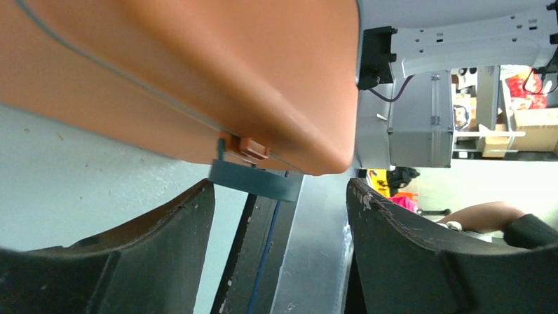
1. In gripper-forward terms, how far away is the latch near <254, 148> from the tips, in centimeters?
1.0cm.
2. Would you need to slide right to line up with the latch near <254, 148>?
Nope.
